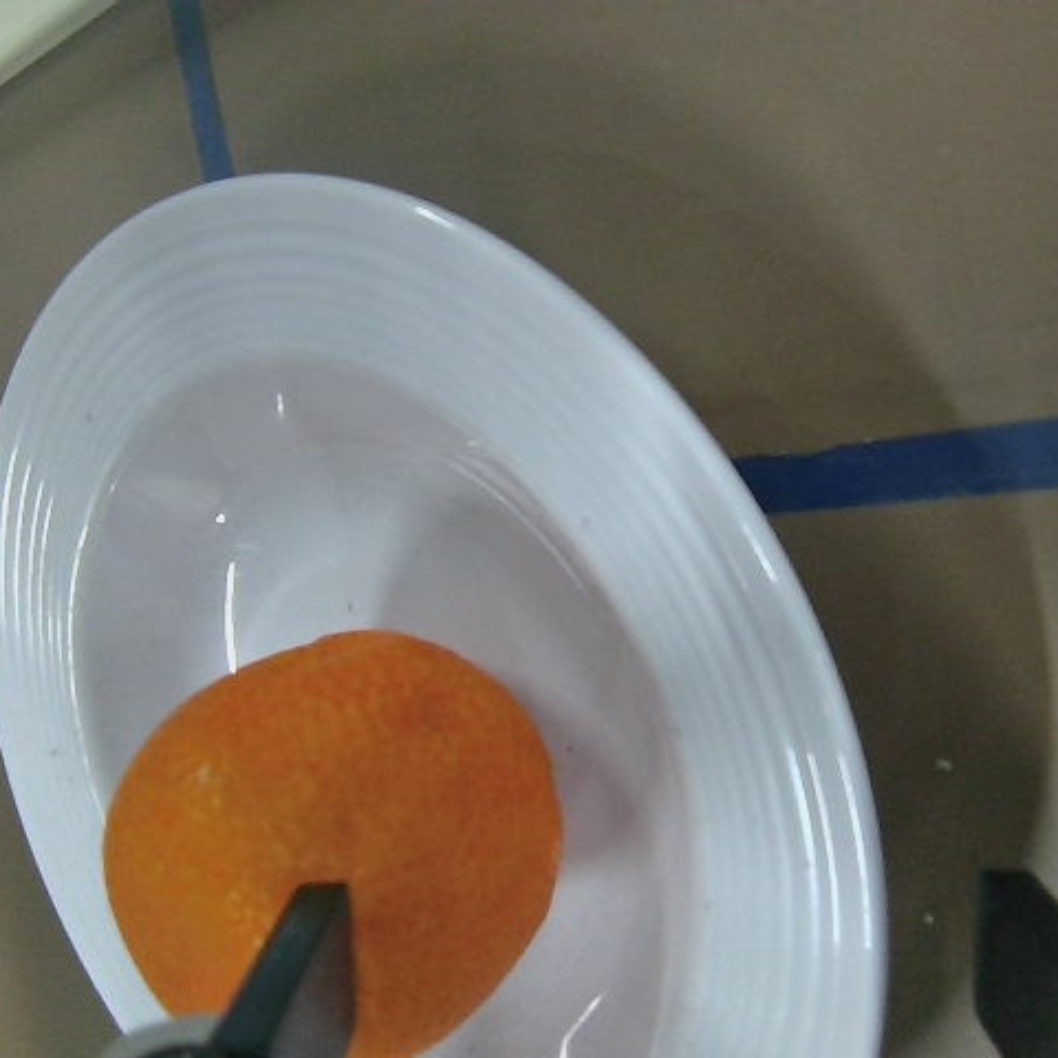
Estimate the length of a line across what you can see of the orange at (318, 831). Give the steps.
True span ≈ 7.1 cm
Edges: (122, 785), (553, 888)
Span in the image = √((553 − 122)² + (888 − 785)²) = 443 px
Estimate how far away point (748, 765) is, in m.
0.142
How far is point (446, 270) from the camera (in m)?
0.151
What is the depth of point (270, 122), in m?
0.209
